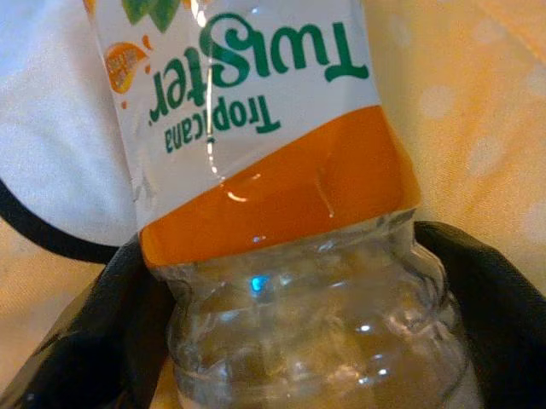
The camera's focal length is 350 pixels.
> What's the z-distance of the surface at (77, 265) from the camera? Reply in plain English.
Estimated at 92 millimeters.
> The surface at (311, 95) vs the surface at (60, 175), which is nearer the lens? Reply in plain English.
It looks like the surface at (311, 95) is nearer.
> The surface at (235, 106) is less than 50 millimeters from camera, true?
no
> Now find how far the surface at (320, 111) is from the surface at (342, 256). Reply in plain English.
Best guess: 27 millimeters.
